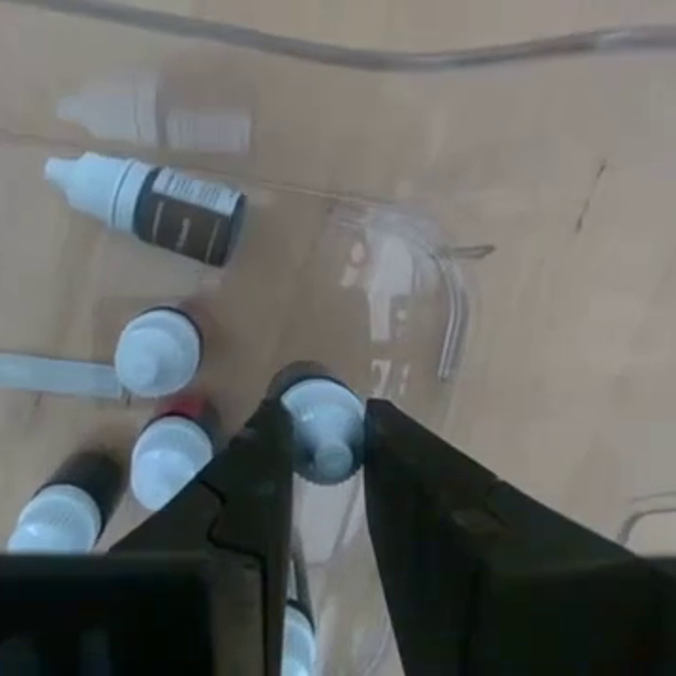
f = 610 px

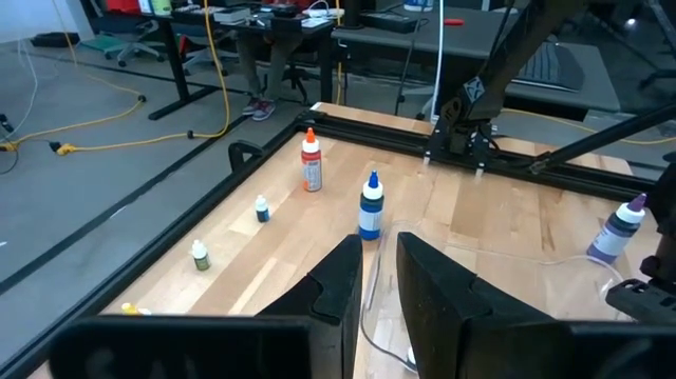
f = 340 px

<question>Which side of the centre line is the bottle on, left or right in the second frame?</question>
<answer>Right</answer>
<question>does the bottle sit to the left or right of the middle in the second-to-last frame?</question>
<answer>Left</answer>
